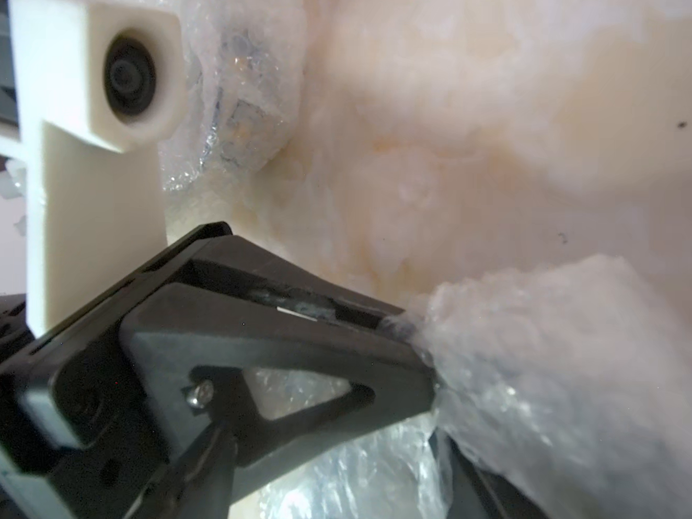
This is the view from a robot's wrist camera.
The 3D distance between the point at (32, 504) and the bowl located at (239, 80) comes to 6.3 inches.
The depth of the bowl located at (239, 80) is 6.4 inches.
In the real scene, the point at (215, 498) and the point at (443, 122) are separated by 5.5 inches, point to point.
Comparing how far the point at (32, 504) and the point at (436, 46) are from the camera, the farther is the point at (436, 46).
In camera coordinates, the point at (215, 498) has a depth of 3.3 inches.
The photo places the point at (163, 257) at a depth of 4.9 inches.
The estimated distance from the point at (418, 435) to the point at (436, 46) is 5.4 inches.
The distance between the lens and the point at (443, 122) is 5.6 inches.
